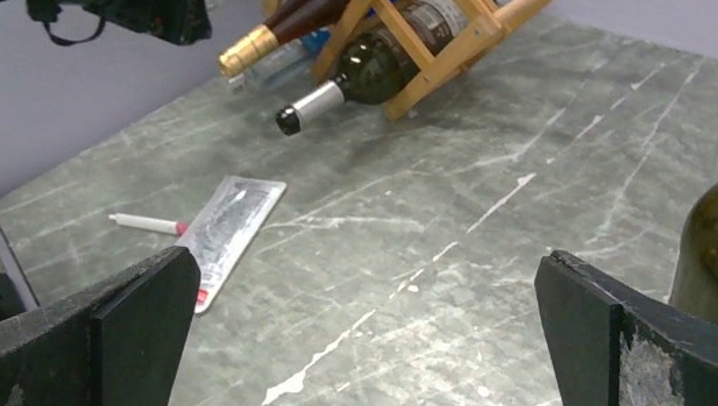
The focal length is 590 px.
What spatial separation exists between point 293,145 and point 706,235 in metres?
0.517

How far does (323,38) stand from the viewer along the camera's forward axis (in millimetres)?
726

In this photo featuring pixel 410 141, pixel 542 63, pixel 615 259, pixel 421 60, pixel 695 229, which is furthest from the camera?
pixel 542 63

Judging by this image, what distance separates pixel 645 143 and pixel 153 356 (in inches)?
21.89

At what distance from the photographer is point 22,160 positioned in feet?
2.573

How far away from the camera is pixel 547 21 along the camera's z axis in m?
0.783

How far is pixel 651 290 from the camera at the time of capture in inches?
17.66

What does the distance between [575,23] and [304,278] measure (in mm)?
505

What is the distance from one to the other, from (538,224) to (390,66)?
22.2cm

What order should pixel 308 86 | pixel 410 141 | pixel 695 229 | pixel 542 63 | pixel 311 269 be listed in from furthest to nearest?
1. pixel 308 86
2. pixel 542 63
3. pixel 410 141
4. pixel 311 269
5. pixel 695 229

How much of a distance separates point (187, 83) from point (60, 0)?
358 millimetres

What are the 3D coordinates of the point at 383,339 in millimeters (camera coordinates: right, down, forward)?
(20, 109, 474)

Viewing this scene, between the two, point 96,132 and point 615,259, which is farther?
point 96,132

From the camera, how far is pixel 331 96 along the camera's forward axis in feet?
1.977

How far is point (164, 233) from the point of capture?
2.085 feet

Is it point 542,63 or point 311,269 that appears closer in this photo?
point 311,269

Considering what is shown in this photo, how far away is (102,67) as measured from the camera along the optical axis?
2.612 feet

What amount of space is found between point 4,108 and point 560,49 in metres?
0.695

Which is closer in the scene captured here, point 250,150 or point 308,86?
point 250,150

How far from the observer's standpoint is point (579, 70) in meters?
0.684

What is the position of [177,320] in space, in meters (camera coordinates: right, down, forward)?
(-0.042, 0.027, 0.140)

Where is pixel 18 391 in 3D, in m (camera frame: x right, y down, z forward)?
(-0.046, 0.026, 0.083)

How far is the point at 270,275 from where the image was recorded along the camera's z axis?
1.821 feet
